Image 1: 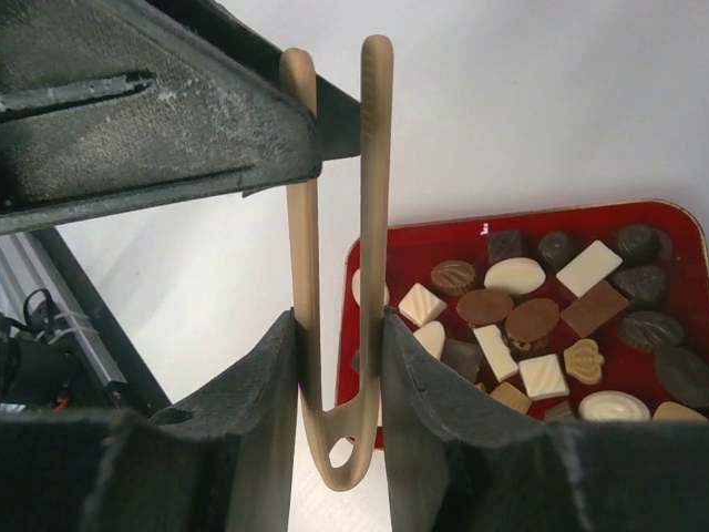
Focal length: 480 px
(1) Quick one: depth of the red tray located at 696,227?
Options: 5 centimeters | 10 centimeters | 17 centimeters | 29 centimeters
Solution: 29 centimeters
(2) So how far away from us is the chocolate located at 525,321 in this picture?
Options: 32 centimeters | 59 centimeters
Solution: 32 centimeters
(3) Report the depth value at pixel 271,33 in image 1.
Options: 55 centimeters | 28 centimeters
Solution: 55 centimeters
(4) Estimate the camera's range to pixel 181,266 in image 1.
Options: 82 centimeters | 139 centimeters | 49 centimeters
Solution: 49 centimeters
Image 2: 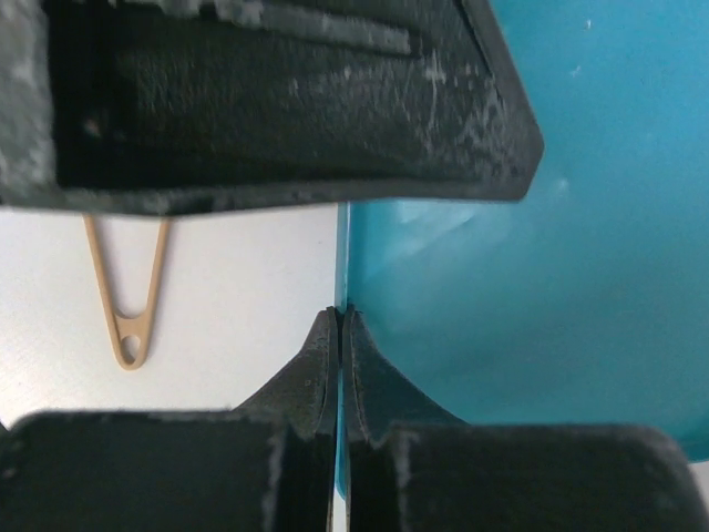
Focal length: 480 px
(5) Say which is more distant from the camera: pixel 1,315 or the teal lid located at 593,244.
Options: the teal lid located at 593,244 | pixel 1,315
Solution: pixel 1,315
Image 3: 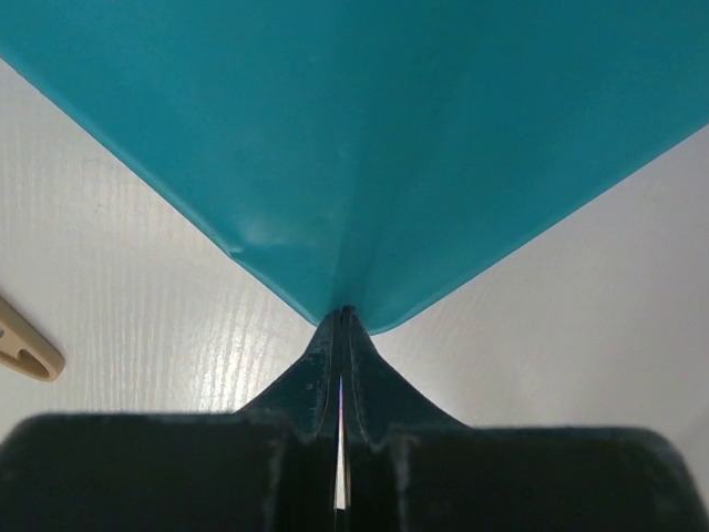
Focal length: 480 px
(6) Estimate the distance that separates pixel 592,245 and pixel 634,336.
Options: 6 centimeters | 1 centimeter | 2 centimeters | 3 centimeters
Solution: 6 centimeters
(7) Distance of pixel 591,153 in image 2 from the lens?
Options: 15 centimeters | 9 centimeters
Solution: 15 centimeters
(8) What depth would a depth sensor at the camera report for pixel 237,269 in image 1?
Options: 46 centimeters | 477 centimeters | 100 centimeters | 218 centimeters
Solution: 46 centimeters
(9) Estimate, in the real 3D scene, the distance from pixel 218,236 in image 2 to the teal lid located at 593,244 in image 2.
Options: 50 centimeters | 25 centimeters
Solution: 25 centimeters
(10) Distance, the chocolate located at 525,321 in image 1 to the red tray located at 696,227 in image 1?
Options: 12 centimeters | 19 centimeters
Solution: 12 centimeters
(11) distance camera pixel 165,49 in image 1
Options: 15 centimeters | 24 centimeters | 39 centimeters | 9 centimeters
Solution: 9 centimeters
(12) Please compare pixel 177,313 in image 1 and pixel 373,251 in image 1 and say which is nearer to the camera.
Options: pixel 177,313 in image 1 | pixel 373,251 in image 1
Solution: pixel 373,251 in image 1
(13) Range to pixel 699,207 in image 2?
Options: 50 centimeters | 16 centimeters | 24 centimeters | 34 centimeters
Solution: 16 centimeters
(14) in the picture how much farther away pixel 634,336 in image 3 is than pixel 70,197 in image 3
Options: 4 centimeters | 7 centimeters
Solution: 4 centimeters
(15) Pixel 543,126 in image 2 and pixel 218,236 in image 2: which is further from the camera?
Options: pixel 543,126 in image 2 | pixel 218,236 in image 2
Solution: pixel 218,236 in image 2
